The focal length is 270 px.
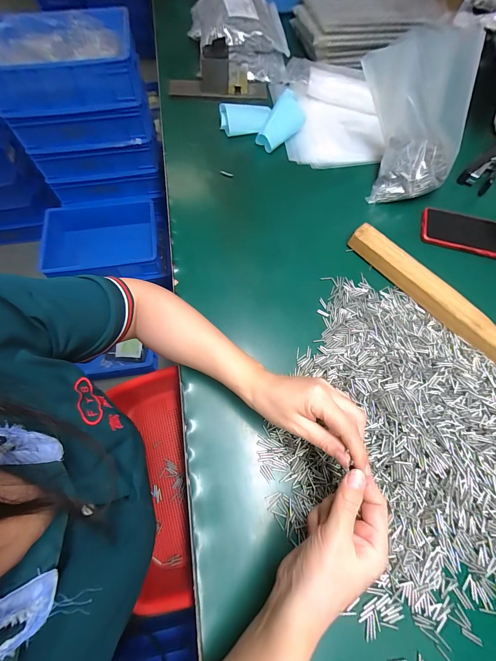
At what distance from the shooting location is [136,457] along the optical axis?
0.285m

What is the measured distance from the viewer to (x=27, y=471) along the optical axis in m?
0.172

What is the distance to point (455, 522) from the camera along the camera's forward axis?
0.300 m

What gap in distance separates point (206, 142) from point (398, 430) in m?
0.637

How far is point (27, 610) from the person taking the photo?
13.1 cm

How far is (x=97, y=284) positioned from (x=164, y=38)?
1.007 meters

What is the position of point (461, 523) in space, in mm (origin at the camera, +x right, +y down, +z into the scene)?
(230, 211, 299)

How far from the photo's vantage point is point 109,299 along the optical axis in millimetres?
307

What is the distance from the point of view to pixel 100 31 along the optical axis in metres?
0.799

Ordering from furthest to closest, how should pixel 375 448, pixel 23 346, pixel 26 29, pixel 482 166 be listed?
pixel 26 29
pixel 482 166
pixel 375 448
pixel 23 346

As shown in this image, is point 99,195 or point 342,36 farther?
point 99,195

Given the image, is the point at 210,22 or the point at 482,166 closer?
the point at 482,166

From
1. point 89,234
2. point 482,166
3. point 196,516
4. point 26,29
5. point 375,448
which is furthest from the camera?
point 89,234

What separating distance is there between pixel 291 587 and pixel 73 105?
3.872ft

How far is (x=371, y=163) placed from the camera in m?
0.568

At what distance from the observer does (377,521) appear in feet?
0.756

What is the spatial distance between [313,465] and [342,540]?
10.2 centimetres

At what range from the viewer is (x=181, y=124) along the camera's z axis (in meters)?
0.613

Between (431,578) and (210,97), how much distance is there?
0.881 m

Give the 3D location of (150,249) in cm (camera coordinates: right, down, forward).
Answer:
(-44.0, -35.1, 121.0)

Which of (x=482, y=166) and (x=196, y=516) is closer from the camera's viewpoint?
(x=196, y=516)

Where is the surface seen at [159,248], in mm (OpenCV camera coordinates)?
(-399, -354, 1213)

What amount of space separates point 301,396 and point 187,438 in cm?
15.6
